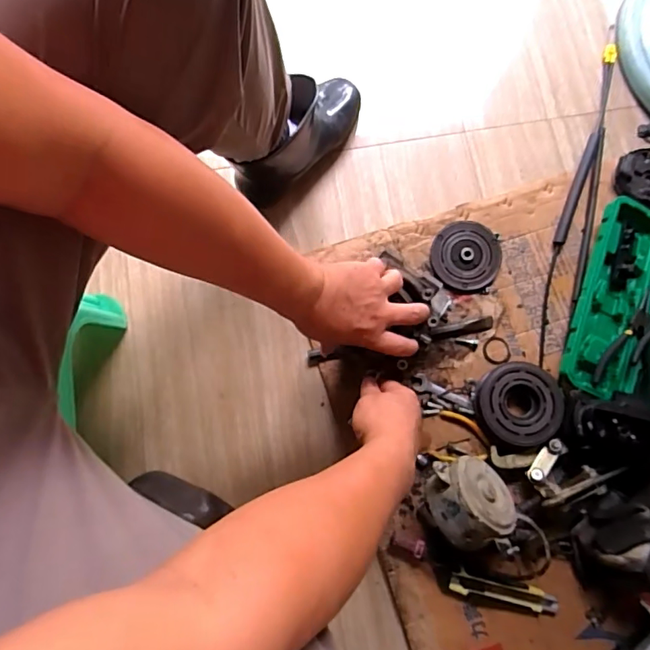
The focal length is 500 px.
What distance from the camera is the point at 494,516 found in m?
0.584

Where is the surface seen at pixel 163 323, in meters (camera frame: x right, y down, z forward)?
(-0.241, -0.003, 0.740)

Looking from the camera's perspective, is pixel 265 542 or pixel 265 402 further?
pixel 265 402

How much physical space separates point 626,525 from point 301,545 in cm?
53.1

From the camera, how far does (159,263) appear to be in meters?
0.372

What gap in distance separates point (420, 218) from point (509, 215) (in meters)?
0.139

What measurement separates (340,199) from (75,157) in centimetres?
53.2

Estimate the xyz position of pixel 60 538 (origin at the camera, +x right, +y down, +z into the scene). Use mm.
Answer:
(-178, 144, 338)

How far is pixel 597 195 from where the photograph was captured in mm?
775

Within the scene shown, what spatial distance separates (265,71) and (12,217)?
24.0 cm

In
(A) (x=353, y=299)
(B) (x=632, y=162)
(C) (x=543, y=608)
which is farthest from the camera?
(B) (x=632, y=162)

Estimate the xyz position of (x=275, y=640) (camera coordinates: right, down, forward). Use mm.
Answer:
(-25, 161, 256)

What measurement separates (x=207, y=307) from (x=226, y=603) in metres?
0.532

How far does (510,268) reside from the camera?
0.747 m

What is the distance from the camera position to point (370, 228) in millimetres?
761

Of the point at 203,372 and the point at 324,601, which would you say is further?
the point at 203,372

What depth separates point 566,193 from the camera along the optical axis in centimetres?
77.1

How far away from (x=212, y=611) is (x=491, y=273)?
0.624m

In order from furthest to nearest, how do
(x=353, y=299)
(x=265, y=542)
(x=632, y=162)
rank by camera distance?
(x=632, y=162), (x=353, y=299), (x=265, y=542)

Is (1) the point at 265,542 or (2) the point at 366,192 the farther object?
(2) the point at 366,192

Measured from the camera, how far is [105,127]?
0.273m

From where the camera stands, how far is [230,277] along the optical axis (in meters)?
0.401

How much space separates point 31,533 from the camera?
1.096 feet
